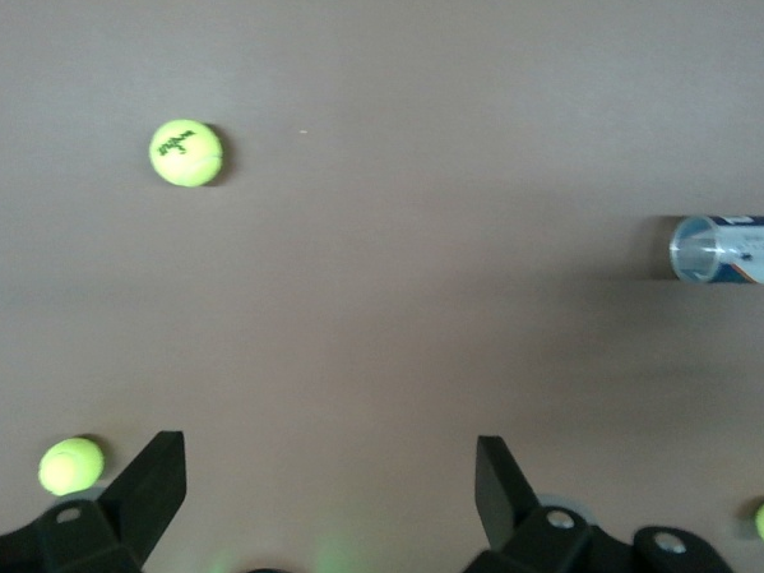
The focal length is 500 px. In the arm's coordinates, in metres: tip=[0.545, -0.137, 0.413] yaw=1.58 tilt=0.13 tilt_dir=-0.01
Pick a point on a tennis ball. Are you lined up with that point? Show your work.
Tennis ball: pixel (184, 149)
Spot straight below the gripper: (354, 250)
Gap right in the image ≈ -0.166 m
Gap up in the image ≈ 0.115 m
Image right, in the arm's axes = (cos(yaw), sin(yaw)) = (cos(1.58), sin(1.58)) = (-0.009, 1.000)
Image up, in the arm's axes = (-sin(yaw), cos(yaw)) = (-1.000, -0.009)
Move = gap right × image right + gap up × image up = -0.166 × (-0.009, 1.000) + 0.115 × (-1.000, -0.009) = (-0.114, -0.167) m
Target = tip + move = (0.545, -0.137) + (-0.114, -0.167) = (0.431, -0.304) m
Distance to move = √((-0.114)² + (-0.167)²) = 0.202 m
Lined up (within 0.02 m)? 0.202 ≥ 0.02, so no
